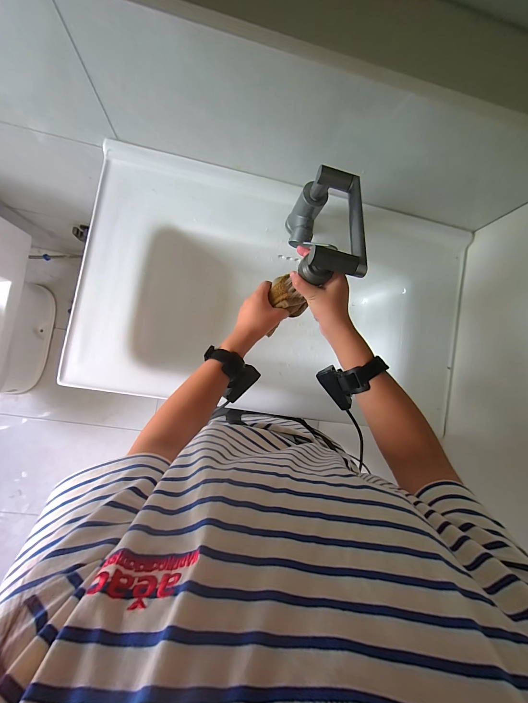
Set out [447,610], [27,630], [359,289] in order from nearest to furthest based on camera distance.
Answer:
1. [27,630]
2. [447,610]
3. [359,289]

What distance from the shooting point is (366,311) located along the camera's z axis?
2.351 ft

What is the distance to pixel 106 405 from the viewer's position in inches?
50.79

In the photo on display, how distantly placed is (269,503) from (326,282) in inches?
12.31

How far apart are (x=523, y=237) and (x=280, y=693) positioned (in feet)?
2.414

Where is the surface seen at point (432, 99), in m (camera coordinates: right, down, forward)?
(0.260, -0.388, 0.437)

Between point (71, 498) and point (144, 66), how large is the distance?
556 mm

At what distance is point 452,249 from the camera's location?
656 mm

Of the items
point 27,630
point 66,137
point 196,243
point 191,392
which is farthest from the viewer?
point 66,137

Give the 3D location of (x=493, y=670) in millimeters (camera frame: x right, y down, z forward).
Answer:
(116, 161, 143)

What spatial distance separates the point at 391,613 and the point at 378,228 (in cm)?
70.7

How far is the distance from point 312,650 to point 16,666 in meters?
0.138

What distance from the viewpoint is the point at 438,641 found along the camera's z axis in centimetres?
15.1

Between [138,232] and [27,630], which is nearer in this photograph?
[27,630]

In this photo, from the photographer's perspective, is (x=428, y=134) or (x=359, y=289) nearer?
(x=428, y=134)

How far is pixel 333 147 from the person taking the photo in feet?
1.734

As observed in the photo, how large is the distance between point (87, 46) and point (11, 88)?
67.9 cm

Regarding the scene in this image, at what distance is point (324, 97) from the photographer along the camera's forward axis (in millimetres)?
455

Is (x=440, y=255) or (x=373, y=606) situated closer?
(x=373, y=606)

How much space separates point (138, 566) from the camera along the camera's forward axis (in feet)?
0.572

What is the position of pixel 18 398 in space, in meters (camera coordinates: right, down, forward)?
(-1.044, 0.199, 1.204)

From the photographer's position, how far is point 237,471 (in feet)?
0.803

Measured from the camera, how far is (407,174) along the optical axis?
556mm
